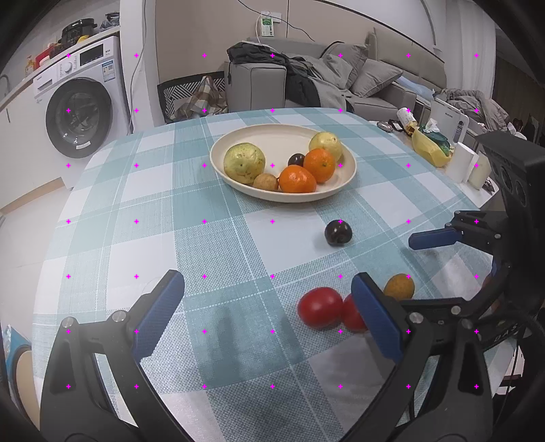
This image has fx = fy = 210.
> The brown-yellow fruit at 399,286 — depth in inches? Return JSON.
{"result_in": 6}
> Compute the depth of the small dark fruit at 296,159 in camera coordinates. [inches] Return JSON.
{"result_in": 13}
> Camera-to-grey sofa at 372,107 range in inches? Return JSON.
{"result_in": 54}
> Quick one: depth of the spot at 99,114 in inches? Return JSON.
{"result_in": 37}
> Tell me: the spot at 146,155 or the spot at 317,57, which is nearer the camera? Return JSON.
{"result": "spot at 146,155"}
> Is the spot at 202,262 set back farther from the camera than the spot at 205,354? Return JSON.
{"result": true}
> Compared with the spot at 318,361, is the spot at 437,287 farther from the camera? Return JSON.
{"result": true}
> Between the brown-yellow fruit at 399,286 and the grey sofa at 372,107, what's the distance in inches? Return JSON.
{"result_in": 66}
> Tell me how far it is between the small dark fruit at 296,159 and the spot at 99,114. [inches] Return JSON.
{"result_in": 56}
